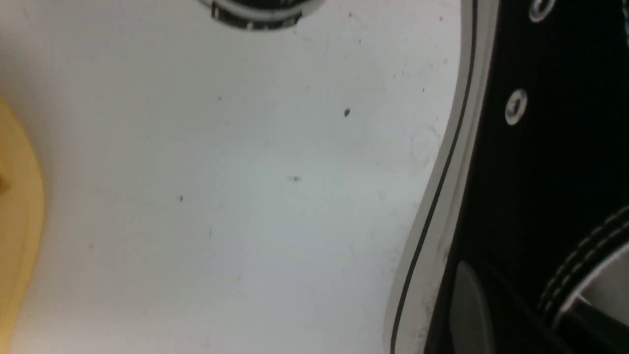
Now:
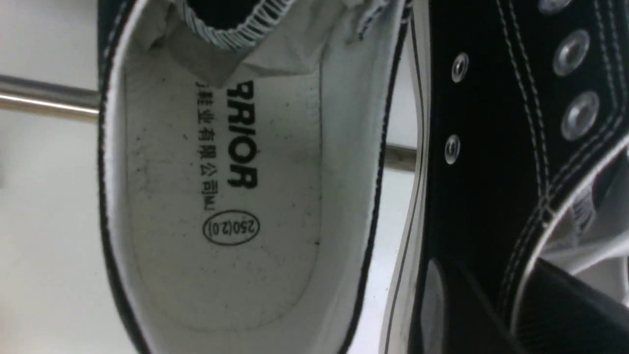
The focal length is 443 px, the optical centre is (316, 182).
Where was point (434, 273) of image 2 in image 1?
on the gripper
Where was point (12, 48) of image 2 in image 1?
out of view
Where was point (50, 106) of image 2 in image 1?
out of view
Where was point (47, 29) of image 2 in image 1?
out of view
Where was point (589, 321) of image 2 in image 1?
on the gripper
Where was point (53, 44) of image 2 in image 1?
out of view
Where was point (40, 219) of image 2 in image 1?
out of view
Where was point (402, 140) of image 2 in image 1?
out of view
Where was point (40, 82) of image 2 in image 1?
out of view
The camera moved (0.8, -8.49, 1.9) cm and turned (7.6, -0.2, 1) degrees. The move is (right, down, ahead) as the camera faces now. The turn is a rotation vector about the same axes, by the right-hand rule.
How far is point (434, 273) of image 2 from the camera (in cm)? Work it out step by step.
Match in image 1: it moves with the camera, so can't triangulate
Estimated depth ≈ 10.8 cm
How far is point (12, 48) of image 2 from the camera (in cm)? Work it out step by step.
Match in image 1: out of view, so can't triangulate
Estimated depth ≈ 21.3 cm
